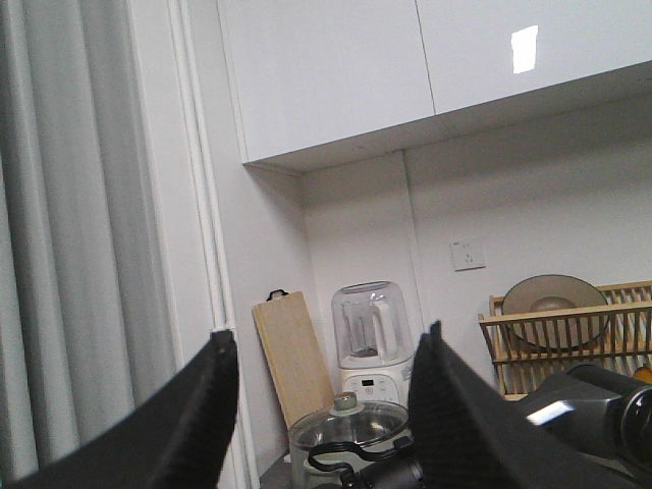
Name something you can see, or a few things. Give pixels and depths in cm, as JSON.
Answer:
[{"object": "blender", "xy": [372, 341], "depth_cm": 128.0}, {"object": "cutting board", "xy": [296, 357], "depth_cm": 124.6}]

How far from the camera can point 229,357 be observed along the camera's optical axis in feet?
0.328

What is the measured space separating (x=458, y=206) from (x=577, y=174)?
0.993 feet

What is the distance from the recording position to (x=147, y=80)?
97.0cm

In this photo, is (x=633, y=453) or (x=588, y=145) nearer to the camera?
(x=633, y=453)

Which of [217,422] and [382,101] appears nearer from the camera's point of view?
[217,422]

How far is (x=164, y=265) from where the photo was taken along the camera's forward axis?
92.3 cm

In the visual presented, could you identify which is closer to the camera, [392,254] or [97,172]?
[97,172]

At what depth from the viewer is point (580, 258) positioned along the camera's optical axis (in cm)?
129.0

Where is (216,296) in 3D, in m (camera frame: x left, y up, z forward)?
(0.228, -0.155, 1.034)

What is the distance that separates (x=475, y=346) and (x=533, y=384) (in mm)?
224

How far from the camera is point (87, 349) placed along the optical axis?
76.8cm

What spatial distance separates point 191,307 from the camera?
96.8 cm

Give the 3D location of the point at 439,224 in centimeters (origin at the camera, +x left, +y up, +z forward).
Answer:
(-31.9, -0.8, 141.1)

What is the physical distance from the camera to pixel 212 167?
3.636 ft

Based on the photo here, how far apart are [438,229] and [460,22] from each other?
21.90 inches

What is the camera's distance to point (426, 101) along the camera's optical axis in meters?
1.117

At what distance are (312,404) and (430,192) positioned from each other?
0.656 meters
